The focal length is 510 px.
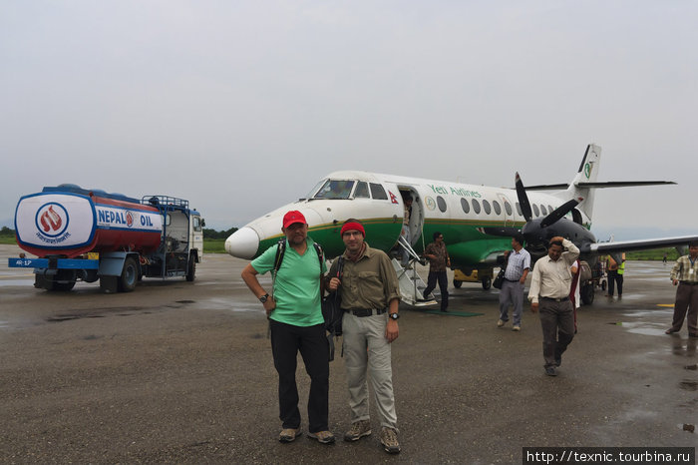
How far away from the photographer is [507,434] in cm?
464

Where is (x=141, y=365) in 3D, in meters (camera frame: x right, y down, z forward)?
(-2.92, 1.87, 7.14)

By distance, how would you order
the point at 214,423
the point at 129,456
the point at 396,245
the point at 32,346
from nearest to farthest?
the point at 129,456 < the point at 214,423 < the point at 32,346 < the point at 396,245

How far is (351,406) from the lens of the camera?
15.1 ft

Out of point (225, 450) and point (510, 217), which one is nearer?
point (225, 450)

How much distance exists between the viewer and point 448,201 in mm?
15102

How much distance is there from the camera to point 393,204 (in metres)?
13.2

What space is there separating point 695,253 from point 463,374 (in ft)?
20.1

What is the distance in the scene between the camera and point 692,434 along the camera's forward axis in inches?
183

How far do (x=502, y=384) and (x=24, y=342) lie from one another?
774cm

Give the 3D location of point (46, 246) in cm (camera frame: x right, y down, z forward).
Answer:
(-950, 45, 1595)

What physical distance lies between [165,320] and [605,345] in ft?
28.9

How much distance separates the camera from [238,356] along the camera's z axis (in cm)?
773

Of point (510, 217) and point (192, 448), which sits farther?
point (510, 217)

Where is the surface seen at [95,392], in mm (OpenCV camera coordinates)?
(-2930, 1848, 5867)

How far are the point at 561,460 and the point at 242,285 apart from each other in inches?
671

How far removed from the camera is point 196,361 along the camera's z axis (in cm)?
740

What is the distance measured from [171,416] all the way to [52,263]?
13.0 meters

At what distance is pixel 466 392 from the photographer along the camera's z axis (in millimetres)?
5934

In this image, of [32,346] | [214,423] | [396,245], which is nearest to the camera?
[214,423]

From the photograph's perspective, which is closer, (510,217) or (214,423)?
(214,423)

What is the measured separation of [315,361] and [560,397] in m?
3.09

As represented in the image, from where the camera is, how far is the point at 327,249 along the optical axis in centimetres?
1168
